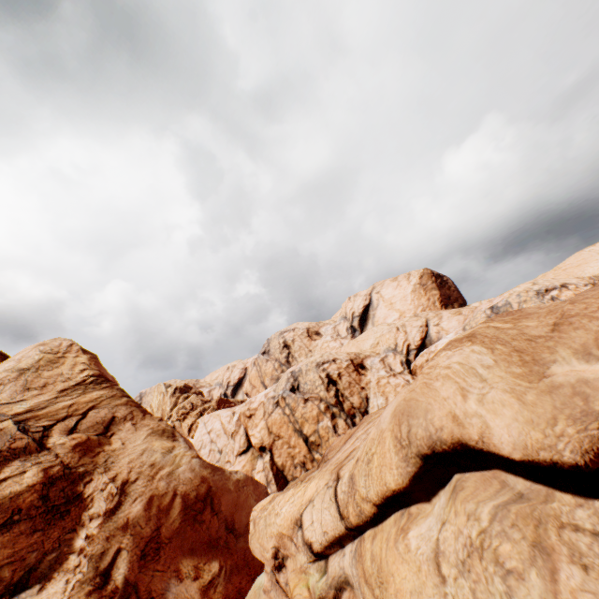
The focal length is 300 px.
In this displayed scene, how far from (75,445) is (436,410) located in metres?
23.0

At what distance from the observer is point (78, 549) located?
16.1 meters

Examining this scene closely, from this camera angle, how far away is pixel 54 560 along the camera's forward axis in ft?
51.5

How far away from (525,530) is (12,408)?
1152 inches

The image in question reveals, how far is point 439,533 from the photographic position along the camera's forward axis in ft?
24.2

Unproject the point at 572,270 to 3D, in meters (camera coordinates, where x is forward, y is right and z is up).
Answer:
(45.28, 41.25, 4.46)

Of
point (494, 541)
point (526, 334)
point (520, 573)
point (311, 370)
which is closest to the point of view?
point (520, 573)

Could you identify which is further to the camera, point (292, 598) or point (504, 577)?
point (292, 598)

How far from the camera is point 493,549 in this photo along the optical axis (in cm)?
620

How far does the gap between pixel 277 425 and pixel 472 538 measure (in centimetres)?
3818

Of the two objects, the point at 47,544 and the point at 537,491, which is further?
the point at 47,544

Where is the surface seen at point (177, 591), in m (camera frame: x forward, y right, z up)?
(16.48, -6.72, -16.05)

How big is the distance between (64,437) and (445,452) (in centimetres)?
2383

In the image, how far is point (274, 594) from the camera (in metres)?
12.6

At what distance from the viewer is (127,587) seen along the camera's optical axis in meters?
15.6

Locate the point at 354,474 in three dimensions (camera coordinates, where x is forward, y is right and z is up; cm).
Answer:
(998, 183, -585)

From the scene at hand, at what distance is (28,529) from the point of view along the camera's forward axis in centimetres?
1585

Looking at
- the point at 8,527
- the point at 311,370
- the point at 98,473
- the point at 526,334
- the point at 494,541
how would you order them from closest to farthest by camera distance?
the point at 494,541 → the point at 526,334 → the point at 8,527 → the point at 98,473 → the point at 311,370

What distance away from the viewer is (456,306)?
7256 cm

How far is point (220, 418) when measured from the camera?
60.8 meters

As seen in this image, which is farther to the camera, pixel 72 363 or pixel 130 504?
pixel 72 363

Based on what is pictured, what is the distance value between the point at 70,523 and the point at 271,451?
27.5m

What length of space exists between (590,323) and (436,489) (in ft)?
18.6
